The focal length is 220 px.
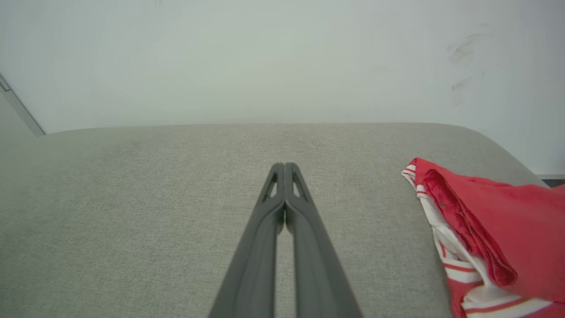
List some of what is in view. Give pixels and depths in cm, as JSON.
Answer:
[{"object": "garment", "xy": [499, 229], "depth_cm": 17.9}]

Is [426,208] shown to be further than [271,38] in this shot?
No

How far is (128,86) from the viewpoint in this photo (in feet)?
2.125

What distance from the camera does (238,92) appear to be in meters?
0.620

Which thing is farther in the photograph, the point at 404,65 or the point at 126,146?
the point at 404,65

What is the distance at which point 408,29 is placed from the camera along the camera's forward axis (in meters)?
0.492

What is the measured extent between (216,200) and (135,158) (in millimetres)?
208

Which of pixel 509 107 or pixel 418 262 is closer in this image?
pixel 418 262

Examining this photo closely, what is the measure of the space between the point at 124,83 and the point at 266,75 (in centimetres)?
44.1

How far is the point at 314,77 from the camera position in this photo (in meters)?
0.575

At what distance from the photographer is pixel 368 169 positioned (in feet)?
1.030

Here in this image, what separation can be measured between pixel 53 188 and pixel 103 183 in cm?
8.4

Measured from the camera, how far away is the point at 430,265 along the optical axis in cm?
20.3

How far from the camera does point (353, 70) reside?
555 millimetres

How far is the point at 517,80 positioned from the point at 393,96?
308 mm

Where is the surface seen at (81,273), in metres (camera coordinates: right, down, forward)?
(-0.210, 0.124, 0.215)

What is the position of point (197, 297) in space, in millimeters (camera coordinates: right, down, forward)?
(-76, 129, 193)

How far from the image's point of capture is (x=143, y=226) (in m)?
0.255
